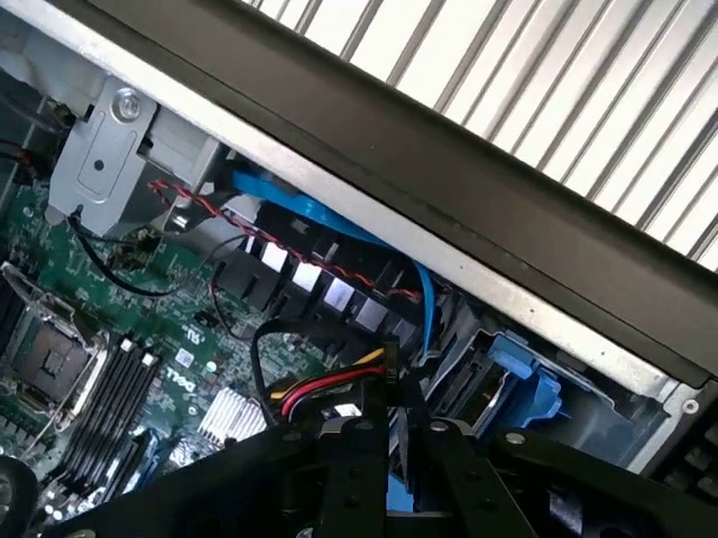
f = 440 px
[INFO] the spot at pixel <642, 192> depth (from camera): 30.7 centimetres
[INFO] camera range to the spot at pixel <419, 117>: 15.4 centimetres
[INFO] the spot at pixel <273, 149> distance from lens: 16.1 centimetres
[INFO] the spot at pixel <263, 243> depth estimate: 24.4 centimetres
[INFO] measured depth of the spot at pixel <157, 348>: 34.9 centimetres
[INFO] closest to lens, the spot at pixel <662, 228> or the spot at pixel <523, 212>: the spot at pixel <523, 212>
